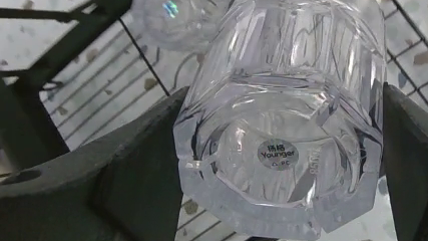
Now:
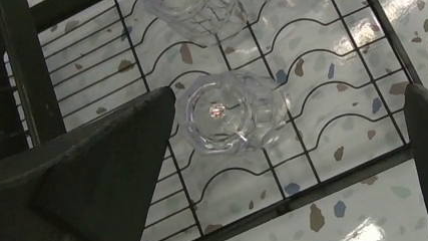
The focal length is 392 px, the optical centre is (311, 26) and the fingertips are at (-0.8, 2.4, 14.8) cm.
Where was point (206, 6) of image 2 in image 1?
[205, 21]
